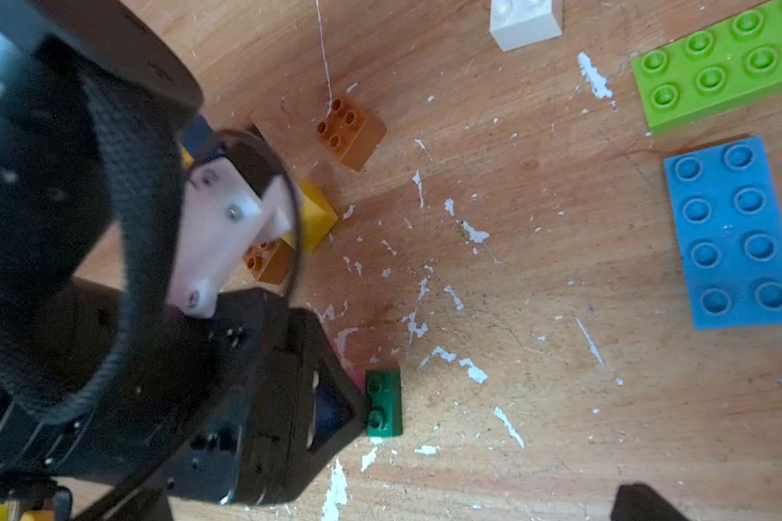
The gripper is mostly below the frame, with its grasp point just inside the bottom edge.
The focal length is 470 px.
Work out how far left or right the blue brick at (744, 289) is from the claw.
12.6 cm to the right
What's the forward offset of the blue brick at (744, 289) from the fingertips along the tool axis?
8.1 cm
